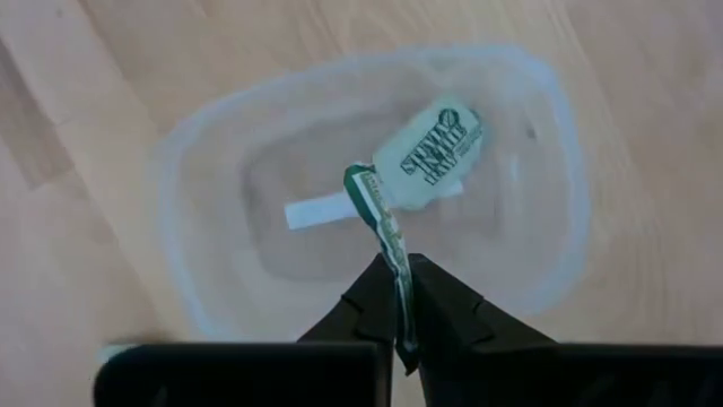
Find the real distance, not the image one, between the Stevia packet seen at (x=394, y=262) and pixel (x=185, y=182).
116 millimeters.
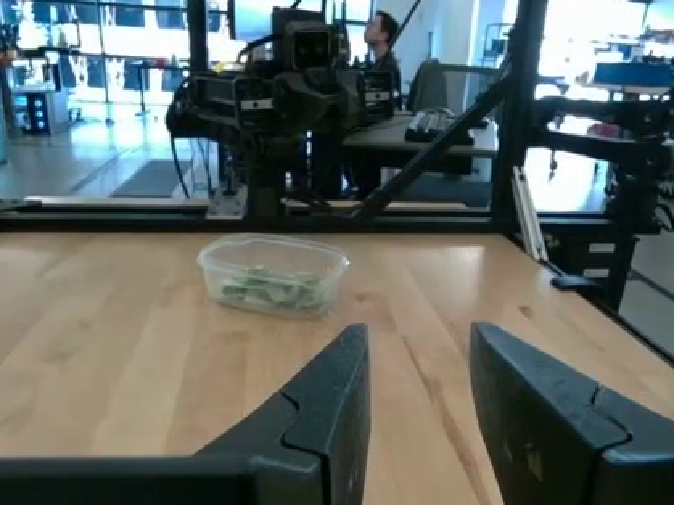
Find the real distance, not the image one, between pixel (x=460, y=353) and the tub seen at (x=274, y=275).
192 millimeters.
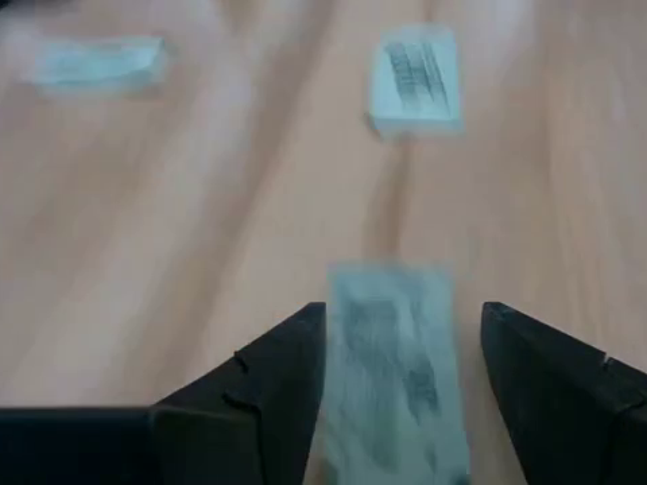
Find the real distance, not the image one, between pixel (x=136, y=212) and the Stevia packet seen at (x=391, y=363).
100 millimeters.
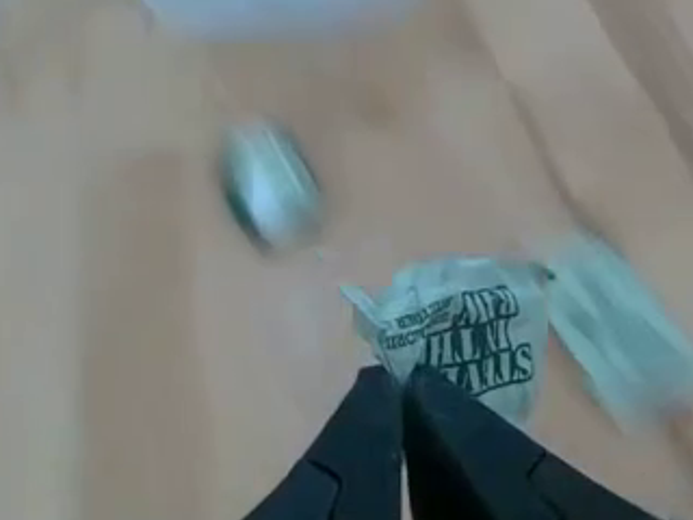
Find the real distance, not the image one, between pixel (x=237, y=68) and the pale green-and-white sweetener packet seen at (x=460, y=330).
242 millimeters.
